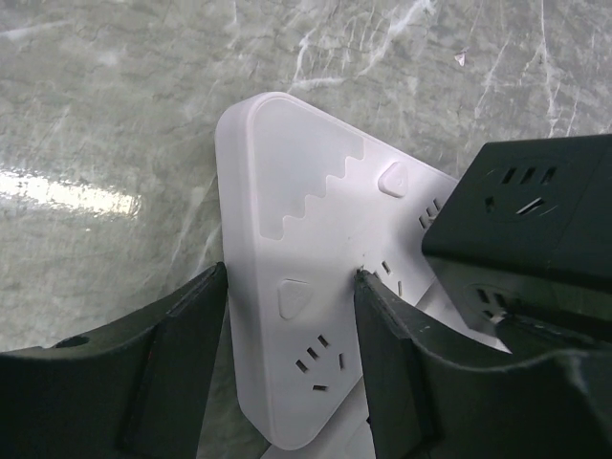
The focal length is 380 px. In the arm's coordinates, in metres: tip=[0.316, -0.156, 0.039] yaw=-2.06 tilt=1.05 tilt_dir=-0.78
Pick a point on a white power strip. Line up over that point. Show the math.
White power strip: pixel (321, 201)
Spot straight below the gripper: (289, 276)
Offset right in the picture ≈ 0.006 m
Offset up in the picture ≈ 0.028 m
Picture right, in the arm's axes = (cos(yaw), sin(yaw)) = (cos(-2.06), sin(-2.06)) = (-0.470, -0.883)
Picture up, in the arm's axes = (-sin(yaw), cos(yaw)) = (0.883, -0.470)
Move = offset right × picture right + offset up × picture up = 0.006 × (-0.470, -0.883) + 0.028 × (0.883, -0.470) = (0.022, -0.018) m
Target = tip + move = (0.316, -0.156) + (0.022, -0.018) = (0.338, -0.174) m
Distance to move = √(0.022² + (-0.018)²) = 0.028 m
Lined up already (within 0.02 m)? 0.028 ≥ 0.02, so no
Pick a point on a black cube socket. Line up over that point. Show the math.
Black cube socket: pixel (519, 239)
Spot straight below the gripper: (289, 276)
Offset right in the picture ≈ 0.047 m
Offset up in the picture ≈ 0.011 m
Picture right, in the arm's axes = (cos(yaw), sin(yaw)) = (cos(-2.06), sin(-2.06)) = (-0.470, -0.883)
Picture up, in the arm's axes = (-sin(yaw), cos(yaw)) = (0.883, -0.470)
Move = offset right × picture right + offset up × picture up = 0.047 × (-0.470, -0.883) + 0.011 × (0.883, -0.470) = (-0.012, -0.047) m
Target = tip + move = (0.316, -0.156) + (-0.012, -0.047) = (0.304, -0.203) m
Distance to move = √((-0.012)² + (-0.047)²) = 0.049 m
Lined up already (within 0.02 m)? 0.049 ≥ 0.02, so no
